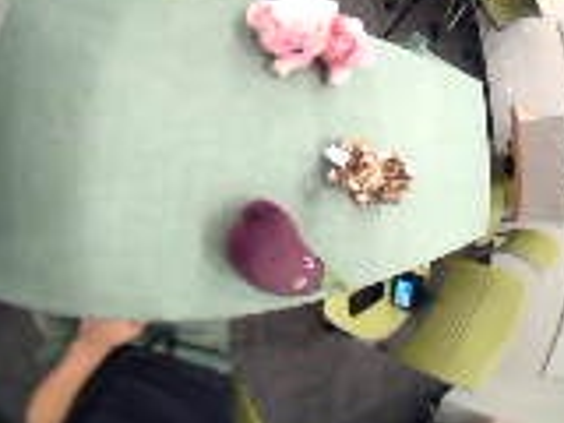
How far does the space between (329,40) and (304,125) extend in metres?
0.129

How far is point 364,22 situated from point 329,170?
1.372 metres

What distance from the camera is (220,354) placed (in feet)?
1.942

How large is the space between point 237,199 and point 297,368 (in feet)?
4.835

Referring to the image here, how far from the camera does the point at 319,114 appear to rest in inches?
15.15

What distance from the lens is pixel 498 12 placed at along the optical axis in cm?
132.9

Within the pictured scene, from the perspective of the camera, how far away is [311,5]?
0.796 feet

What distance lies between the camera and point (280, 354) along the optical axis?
1.413 meters

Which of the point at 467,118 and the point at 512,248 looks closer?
the point at 467,118

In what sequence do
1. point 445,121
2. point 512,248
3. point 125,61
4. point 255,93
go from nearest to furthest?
1. point 125,61
2. point 255,93
3. point 445,121
4. point 512,248

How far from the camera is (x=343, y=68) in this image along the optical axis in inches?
13.69

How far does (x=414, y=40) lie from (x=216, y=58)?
68.2cm

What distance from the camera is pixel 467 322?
87.5cm

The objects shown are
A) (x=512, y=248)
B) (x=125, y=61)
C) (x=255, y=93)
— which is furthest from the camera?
(x=512, y=248)

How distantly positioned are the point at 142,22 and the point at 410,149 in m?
0.519

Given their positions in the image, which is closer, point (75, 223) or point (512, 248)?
point (75, 223)

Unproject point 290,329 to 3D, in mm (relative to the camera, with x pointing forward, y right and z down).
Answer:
(1404, 44, 628)

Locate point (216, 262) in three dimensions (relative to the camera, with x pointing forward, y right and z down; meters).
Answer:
(0.352, -0.084, 0.069)

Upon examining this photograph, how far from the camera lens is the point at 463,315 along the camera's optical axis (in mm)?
901

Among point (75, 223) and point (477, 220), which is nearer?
point (75, 223)

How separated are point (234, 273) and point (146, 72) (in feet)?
0.920

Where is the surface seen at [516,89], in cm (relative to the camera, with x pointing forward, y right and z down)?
(171.8, 216.3, -92.7)

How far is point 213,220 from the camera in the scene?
1.115ft
